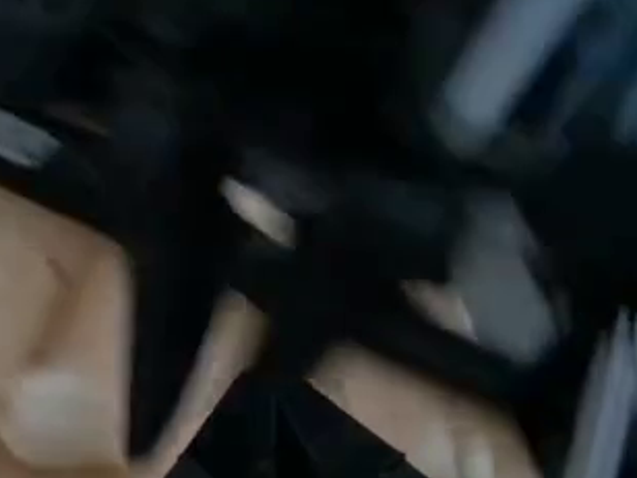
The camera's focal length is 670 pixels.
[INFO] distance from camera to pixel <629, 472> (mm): 536
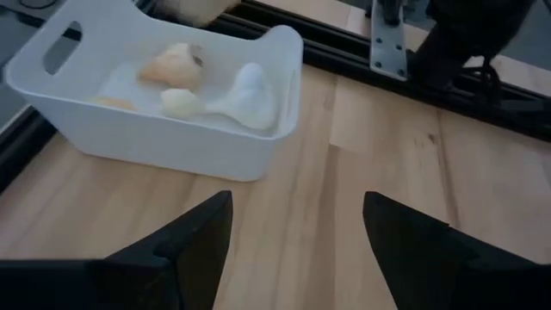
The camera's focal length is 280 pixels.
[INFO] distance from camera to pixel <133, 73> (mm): 292
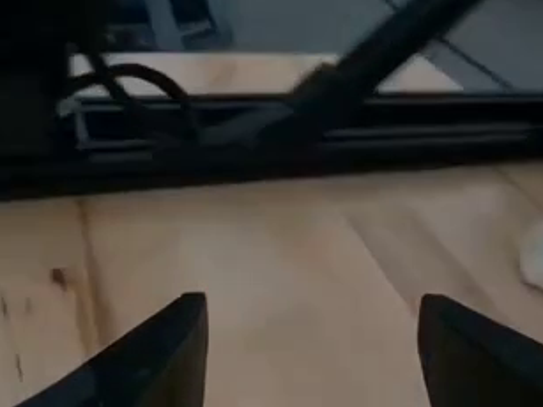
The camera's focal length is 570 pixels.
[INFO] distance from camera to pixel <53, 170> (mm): 283
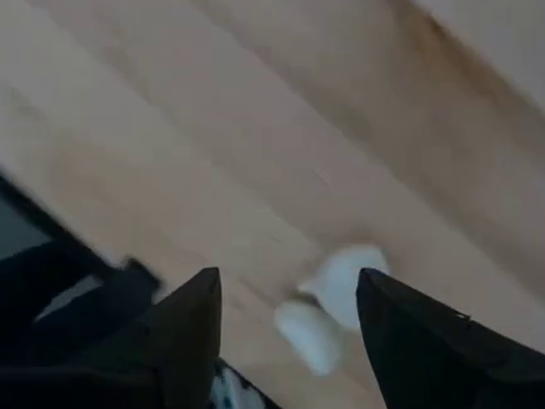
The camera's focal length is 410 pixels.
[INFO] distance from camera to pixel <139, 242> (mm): 217
